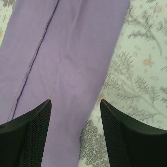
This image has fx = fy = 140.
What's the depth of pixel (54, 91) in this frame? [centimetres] 27.1 cm
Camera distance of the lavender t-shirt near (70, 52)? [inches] 10.5 in
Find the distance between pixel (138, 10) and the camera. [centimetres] 24.1 cm
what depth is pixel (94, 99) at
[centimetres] 24.7 cm
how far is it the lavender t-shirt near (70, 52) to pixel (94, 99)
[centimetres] 10.2 cm
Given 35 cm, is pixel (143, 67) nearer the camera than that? yes
